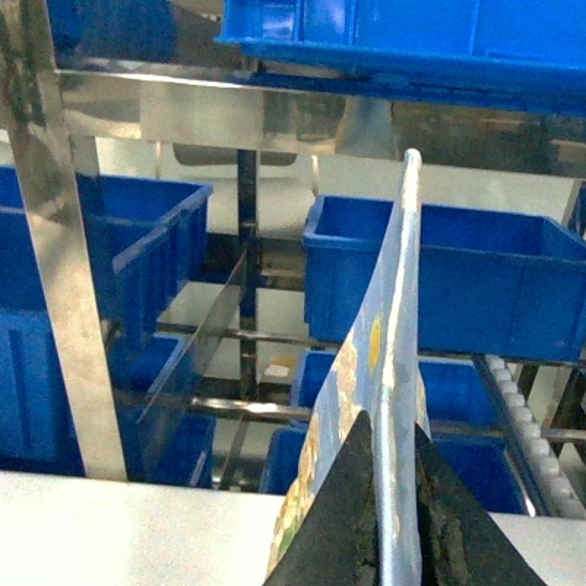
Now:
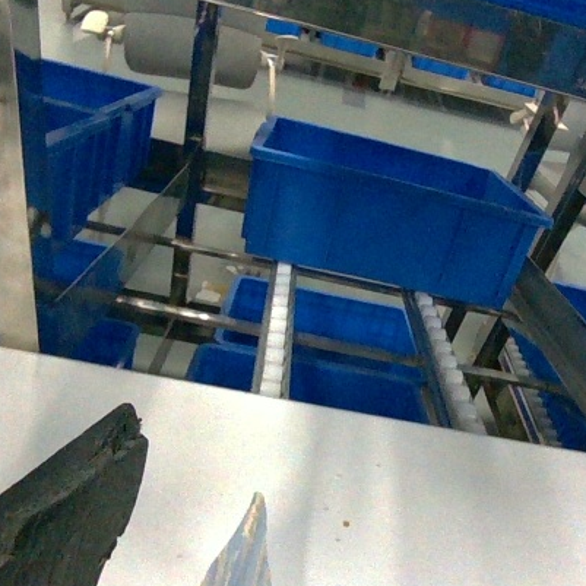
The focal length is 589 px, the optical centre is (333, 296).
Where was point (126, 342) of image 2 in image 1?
[205, 434]
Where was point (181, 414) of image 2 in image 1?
[269, 531]
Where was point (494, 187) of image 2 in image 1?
[551, 236]
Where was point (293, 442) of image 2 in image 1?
hidden
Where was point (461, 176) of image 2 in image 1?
[514, 227]
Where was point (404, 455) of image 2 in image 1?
hidden
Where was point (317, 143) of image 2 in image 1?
[366, 217]
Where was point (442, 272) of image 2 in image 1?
[509, 332]
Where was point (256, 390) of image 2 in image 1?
hidden
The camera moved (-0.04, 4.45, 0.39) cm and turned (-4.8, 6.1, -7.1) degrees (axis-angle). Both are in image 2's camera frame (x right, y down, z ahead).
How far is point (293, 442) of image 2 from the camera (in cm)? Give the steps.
Match in image 1: hidden, so can't triangulate
Depth ≈ 48.3 cm
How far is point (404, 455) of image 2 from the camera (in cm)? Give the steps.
Match in image 1: hidden, so can't triangulate
Depth ≈ 49.7 cm
